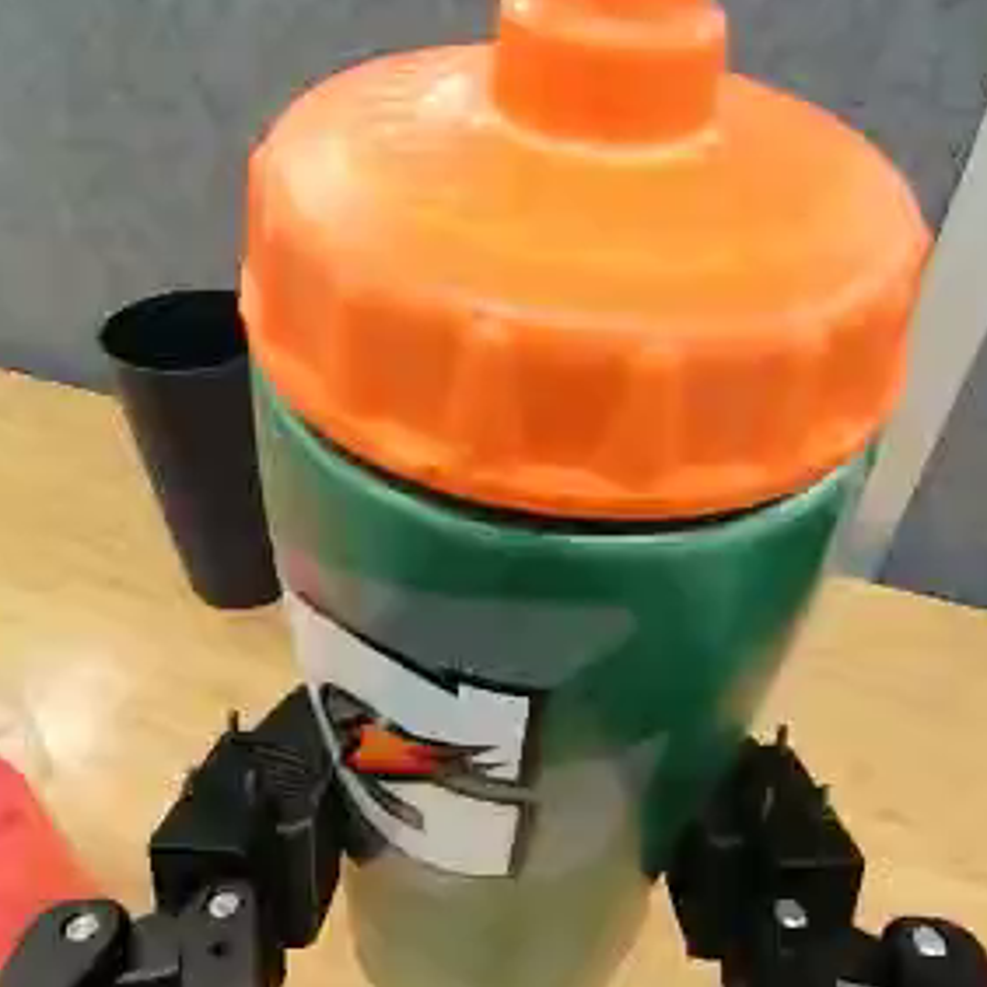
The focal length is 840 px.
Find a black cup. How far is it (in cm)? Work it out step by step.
Pixel: (173, 344)
Opposite edges: (161, 294), (239, 606)
Size in pixels = sqrt((239 - 161)^2 + (606 - 294)^2) = 322 px
True size: about 17.9 cm
Depth = focal length * true size / size in pixels = 840 * 17.9 / 322 = 46.7 cm
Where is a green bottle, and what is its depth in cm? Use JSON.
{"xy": [579, 292], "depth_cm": 6.2}
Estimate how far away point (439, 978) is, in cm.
15.7
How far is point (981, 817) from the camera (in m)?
0.420
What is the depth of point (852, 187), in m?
0.071
